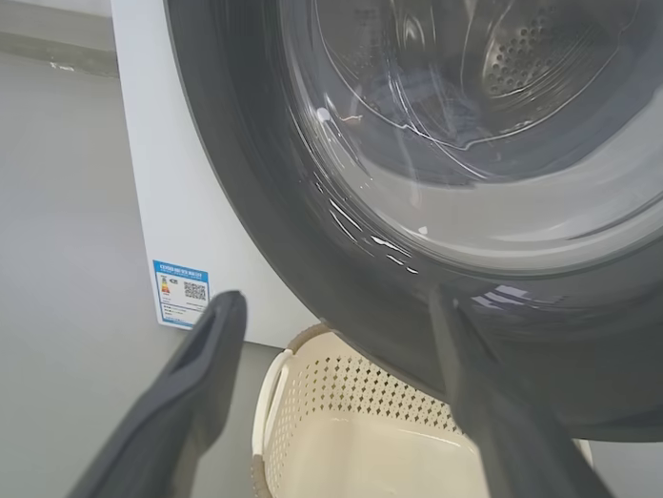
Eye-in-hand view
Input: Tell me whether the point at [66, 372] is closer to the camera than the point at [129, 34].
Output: nope
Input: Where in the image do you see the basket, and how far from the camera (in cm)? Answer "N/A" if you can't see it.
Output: [361, 467], 53 cm
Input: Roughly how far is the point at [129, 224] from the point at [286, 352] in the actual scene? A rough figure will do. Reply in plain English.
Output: distance from the point at [129, 224] to the point at [286, 352] is roughly 44 cm
